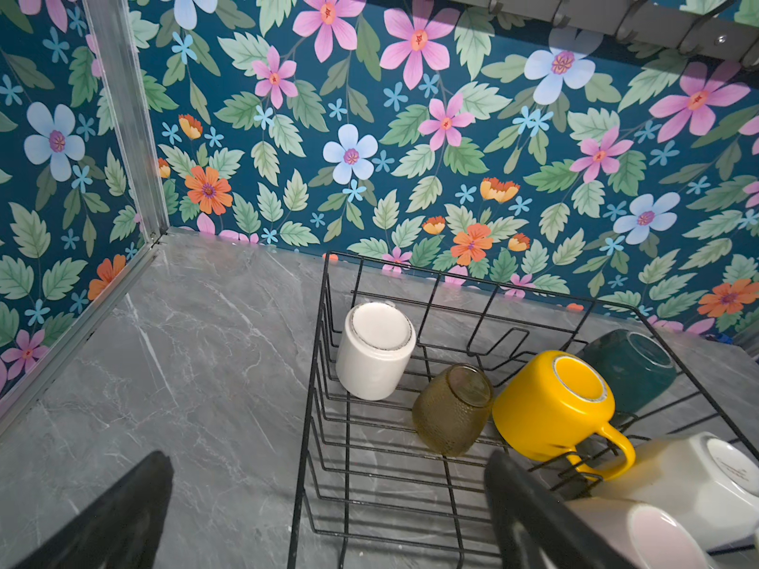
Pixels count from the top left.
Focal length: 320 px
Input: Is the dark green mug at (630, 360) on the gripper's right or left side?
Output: Right.
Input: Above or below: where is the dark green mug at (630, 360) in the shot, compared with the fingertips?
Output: Above.
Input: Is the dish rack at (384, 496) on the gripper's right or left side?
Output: Right.
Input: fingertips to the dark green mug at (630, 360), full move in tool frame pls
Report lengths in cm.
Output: Right 33 centimetres, down 14 centimetres, forward 21 centimetres.
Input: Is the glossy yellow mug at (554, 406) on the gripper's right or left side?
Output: Right.
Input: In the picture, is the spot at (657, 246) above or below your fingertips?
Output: Above.
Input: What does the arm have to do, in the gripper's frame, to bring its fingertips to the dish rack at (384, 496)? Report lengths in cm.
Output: Right 5 centimetres, down 25 centimetres, forward 14 centimetres.
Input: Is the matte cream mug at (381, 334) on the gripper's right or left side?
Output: Right.
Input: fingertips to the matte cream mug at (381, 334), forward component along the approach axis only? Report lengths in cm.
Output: 23 centimetres.
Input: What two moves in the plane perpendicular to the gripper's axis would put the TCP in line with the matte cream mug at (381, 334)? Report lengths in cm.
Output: Right 5 centimetres, down 12 centimetres.
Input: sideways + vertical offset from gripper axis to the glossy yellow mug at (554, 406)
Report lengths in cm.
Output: Right 22 centimetres, down 15 centimetres.
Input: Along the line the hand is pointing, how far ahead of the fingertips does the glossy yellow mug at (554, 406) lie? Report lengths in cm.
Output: 17 centimetres.
